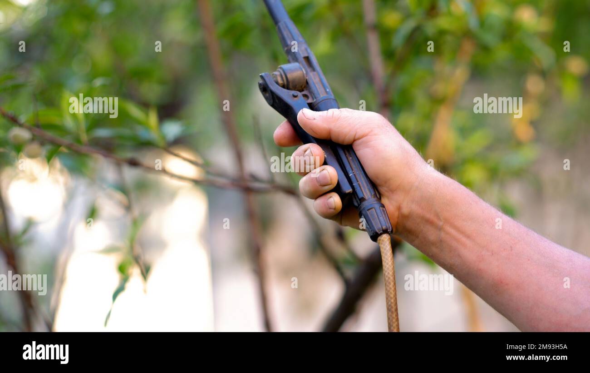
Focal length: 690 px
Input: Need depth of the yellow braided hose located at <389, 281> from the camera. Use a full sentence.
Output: Looking through the camera, the yellow braided hose located at <389, 281> is about 59.1cm away.
